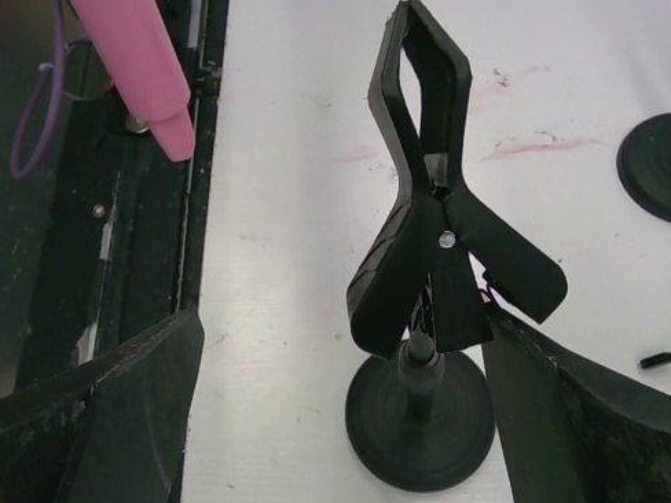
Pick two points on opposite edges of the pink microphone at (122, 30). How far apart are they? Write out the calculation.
Actual span ~ 3.1 cm
Endpoints: (94, 46), (159, 11)
Span in the image = sqrt((159 - 94)**2 + (46 - 11)**2) = 74 px
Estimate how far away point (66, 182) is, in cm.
51.2
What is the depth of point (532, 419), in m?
0.11
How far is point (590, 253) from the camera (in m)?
0.45
